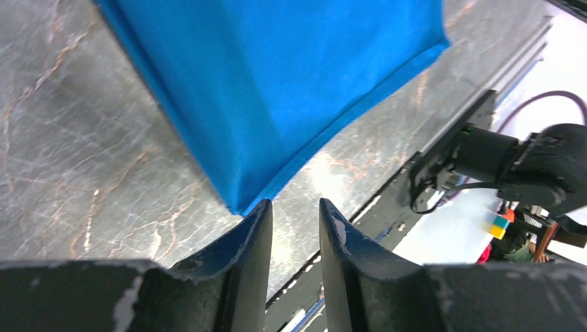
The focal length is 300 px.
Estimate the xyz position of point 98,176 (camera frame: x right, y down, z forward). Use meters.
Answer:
(-0.092, 0.004, 0.137)

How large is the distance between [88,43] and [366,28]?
171 millimetres

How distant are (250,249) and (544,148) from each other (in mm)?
343

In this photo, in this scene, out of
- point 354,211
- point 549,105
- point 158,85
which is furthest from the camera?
point 549,105

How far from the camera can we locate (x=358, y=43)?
0.214 metres

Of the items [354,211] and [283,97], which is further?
[354,211]

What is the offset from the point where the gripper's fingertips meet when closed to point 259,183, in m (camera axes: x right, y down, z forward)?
(-0.024, -0.007, 0.051)

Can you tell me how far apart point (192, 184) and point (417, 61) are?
0.704 feet

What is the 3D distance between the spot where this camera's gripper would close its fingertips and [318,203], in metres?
0.106

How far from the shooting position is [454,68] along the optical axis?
325 mm

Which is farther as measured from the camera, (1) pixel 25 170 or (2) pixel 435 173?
(2) pixel 435 173

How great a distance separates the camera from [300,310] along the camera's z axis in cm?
29.6

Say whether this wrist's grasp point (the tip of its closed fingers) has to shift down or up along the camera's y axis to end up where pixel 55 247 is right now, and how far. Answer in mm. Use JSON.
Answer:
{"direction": "down", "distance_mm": 18}

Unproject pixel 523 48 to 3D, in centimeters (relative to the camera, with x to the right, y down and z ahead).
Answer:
(34.1, -17.9, 44.9)

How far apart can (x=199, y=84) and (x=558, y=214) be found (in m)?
0.366

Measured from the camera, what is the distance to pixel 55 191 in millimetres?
128

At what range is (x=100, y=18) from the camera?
0.117 m

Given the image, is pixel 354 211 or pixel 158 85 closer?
pixel 158 85

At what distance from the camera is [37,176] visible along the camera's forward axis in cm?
12.2

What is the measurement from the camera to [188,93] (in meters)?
0.149

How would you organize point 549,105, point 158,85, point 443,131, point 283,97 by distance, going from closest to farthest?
point 158,85
point 283,97
point 443,131
point 549,105

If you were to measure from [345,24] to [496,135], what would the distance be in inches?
10.32

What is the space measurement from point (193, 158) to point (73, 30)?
0.075 metres

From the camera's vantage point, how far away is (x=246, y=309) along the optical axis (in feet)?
0.222

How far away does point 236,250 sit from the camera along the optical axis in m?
0.083

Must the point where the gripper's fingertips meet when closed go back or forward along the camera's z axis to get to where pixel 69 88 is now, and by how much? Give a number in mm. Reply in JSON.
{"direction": "back", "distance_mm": 31}

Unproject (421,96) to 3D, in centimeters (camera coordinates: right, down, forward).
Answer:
(12.3, -7.1, 29.9)
